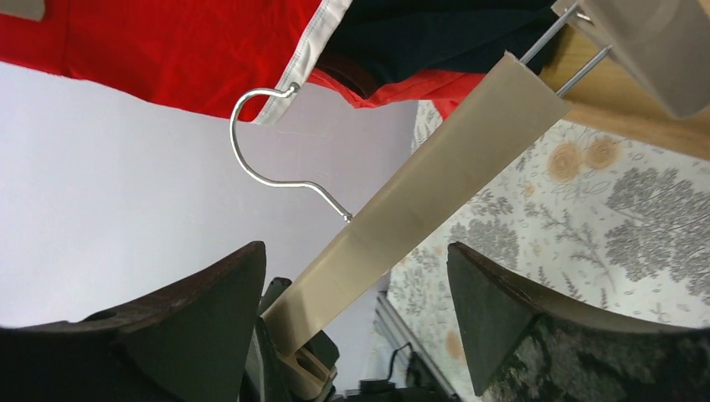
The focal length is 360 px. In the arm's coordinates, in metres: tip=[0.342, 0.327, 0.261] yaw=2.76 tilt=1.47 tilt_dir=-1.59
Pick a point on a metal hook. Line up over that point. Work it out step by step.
Metal hook: at (259, 91)
Where the gripper would land: (400, 250)
Error right in the image: about -0.113 m
Error up in the image: about 0.143 m
Image right, in the arm's axes = (cos(yaw), sin(yaw)) = (cos(2.76), sin(2.76)) = (-0.928, 0.372)
Image up, in the arm's axes = (-sin(yaw), cos(yaw)) = (-0.372, -0.928)
Move = error right * image right + error up * image up = -0.113 * (-0.928, 0.372) + 0.143 * (-0.372, -0.928) = (0.052, -0.175) m
New position = tip + move = (0.342, 0.327) + (0.052, -0.175) = (0.394, 0.152) m
Length of the move = sqrt(0.052^2 + (-0.175)^2) = 0.183 m
Already lined up (within 0.02 m)? 0.183 >= 0.02, so no
